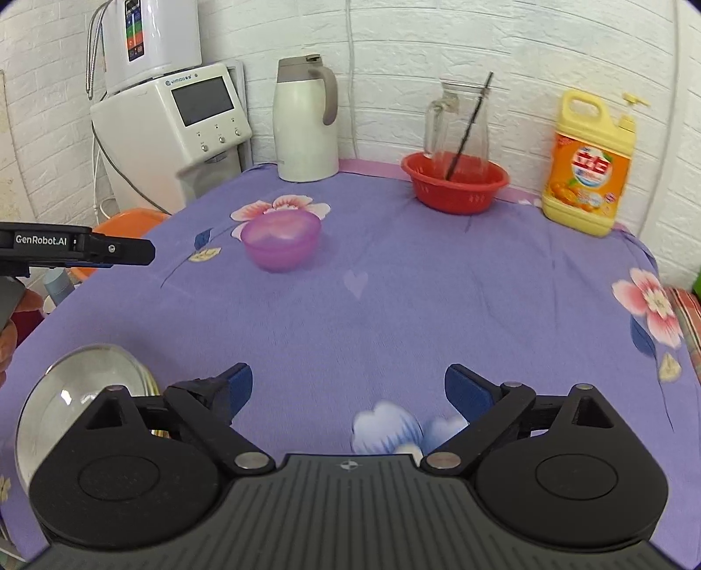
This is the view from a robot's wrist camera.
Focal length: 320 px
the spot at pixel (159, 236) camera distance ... 47.9 cm
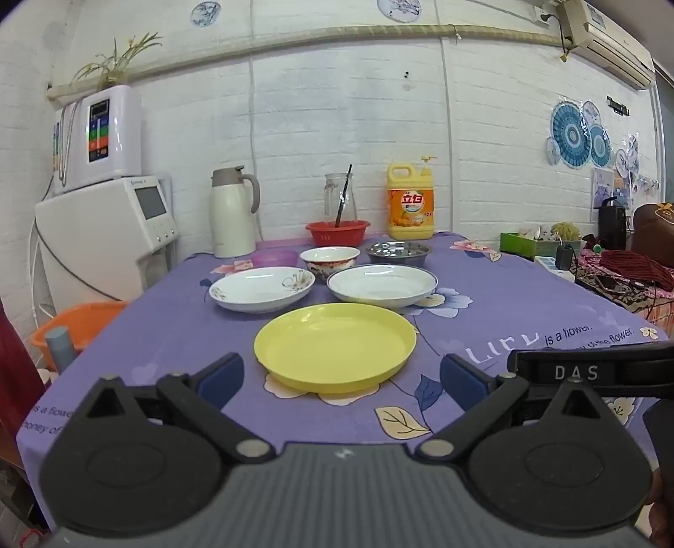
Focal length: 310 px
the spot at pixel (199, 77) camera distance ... 77.7 cm
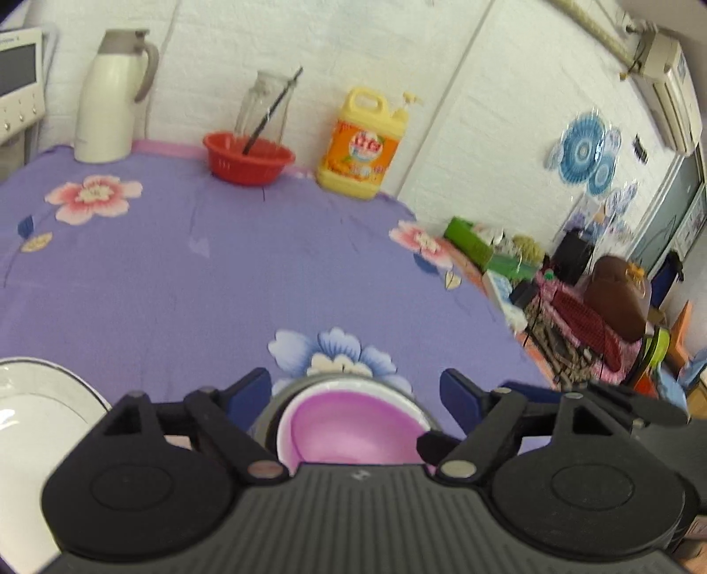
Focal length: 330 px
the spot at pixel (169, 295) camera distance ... 28.3 cm
